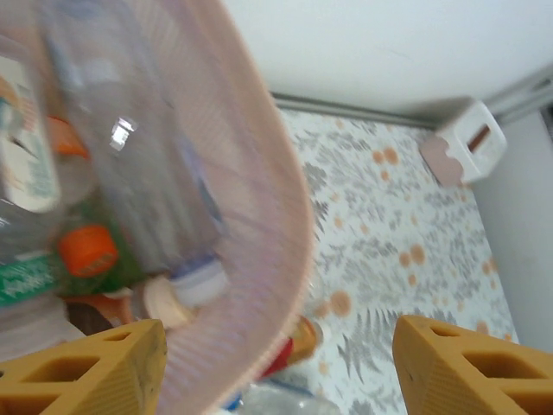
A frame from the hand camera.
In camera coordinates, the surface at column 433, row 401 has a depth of 72 millimetres.
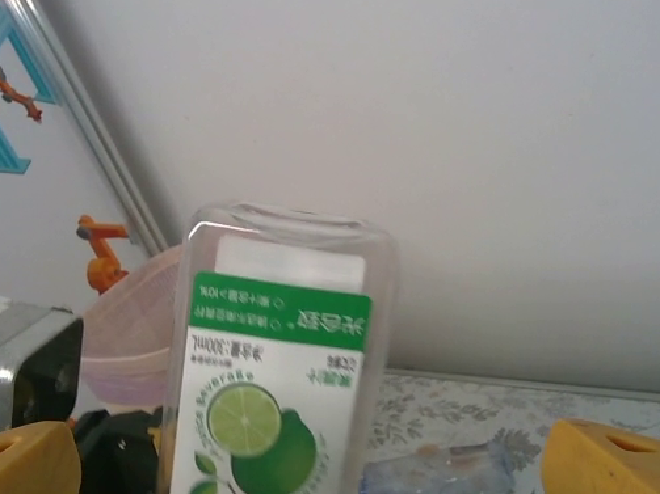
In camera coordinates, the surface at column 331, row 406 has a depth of 148 millimetres.
